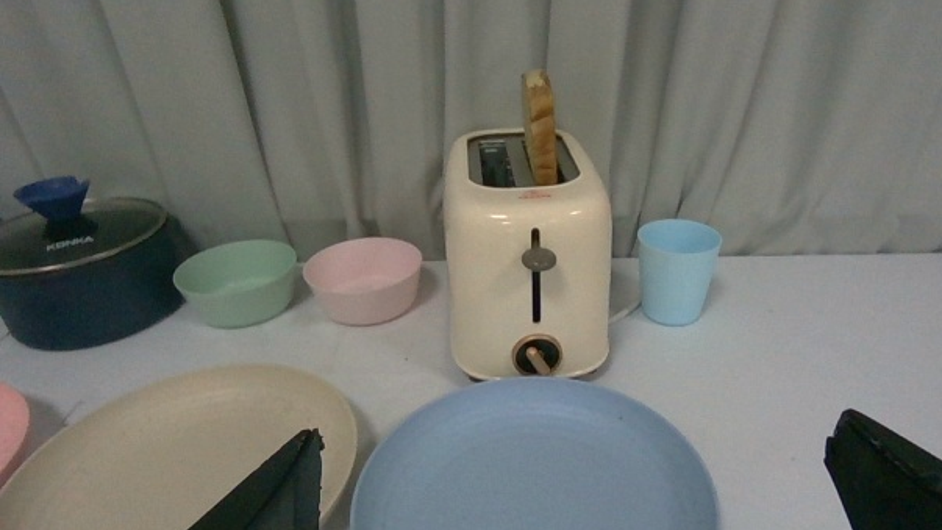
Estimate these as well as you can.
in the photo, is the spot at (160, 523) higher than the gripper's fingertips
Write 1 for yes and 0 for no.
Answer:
0.
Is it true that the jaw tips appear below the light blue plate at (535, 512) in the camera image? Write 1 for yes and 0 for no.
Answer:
0.
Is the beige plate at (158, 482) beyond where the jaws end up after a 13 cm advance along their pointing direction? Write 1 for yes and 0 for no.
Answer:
1
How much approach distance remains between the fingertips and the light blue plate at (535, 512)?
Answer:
0.204 m.
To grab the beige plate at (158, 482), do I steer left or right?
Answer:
The beige plate at (158, 482)? left.
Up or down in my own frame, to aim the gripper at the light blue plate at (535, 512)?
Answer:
You'd move down.
